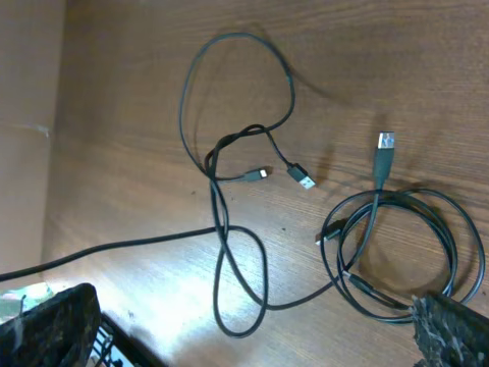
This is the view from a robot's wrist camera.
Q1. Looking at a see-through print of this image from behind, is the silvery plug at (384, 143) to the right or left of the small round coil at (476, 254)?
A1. Right

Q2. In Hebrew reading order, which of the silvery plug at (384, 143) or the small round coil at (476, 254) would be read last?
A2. The silvery plug

